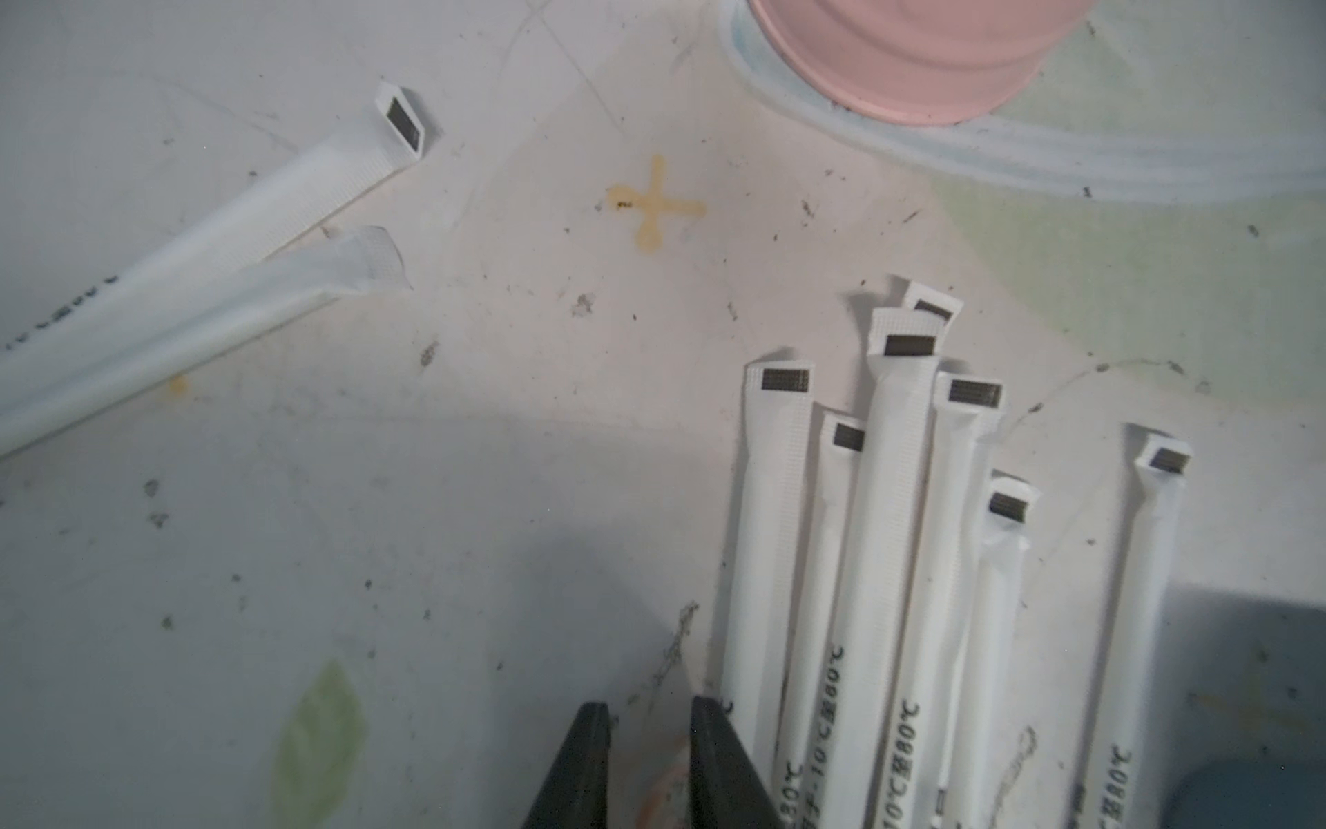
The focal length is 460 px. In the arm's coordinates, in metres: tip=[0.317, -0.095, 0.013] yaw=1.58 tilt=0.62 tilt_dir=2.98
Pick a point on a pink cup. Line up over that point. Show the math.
Pink cup: pixel (914, 61)
Going straight down, the gripper lands at: (645, 700)
Offset right in the image ≈ 0.059 m
Offset up in the image ≈ 0.131 m
Image right, in the arm's axes = (cos(yaw), sin(yaw)) = (cos(1.58), sin(1.58)) = (-0.009, 1.000)
Image up, in the arm's axes = (-sin(yaw), cos(yaw)) = (-1.000, -0.009)
Move = offset right × image right + offset up × image up = 0.059 × (-0.009, 1.000) + 0.131 × (-1.000, -0.009) = (-0.132, 0.058) m
Target = tip + move = (0.317, -0.095) + (-0.132, 0.058) = (0.185, -0.037) m
Length of the move = √((-0.132)² + 0.058²) = 0.144 m
Already lined up (within 0.02 m)? 0.144 ≥ 0.02, so no
